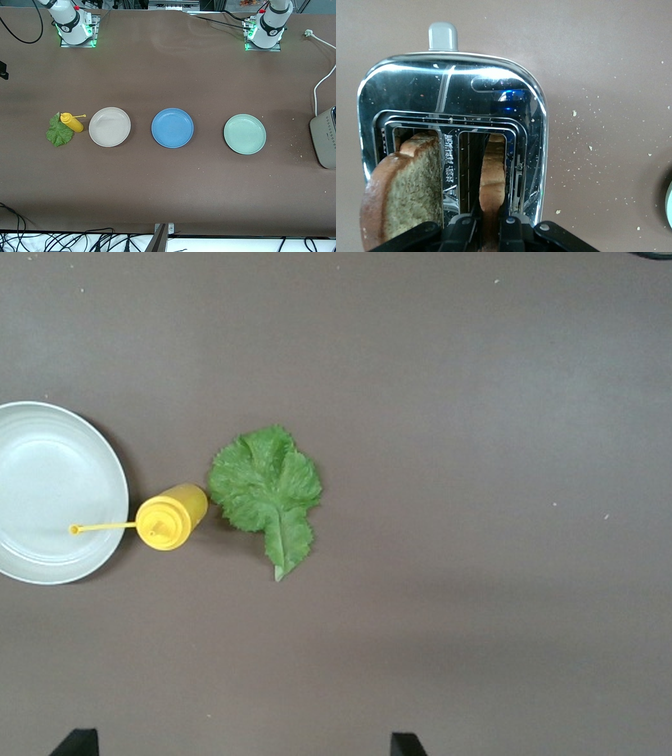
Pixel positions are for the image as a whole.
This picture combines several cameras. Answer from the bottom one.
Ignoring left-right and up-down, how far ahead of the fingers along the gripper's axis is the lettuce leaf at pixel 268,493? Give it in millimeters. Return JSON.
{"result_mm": 402}

